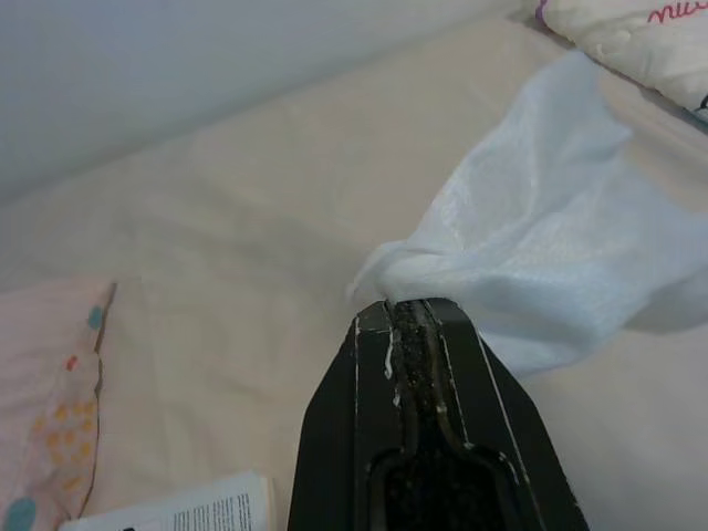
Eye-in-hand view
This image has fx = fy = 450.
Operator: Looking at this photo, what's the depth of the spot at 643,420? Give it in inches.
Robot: 14.2 in
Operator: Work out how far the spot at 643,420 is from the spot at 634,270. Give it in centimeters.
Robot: 32.0 cm
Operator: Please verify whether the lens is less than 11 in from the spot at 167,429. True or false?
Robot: false
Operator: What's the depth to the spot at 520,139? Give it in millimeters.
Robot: 136 mm
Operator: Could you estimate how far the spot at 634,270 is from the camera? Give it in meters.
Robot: 0.112 m
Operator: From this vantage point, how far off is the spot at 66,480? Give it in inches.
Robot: 16.3 in
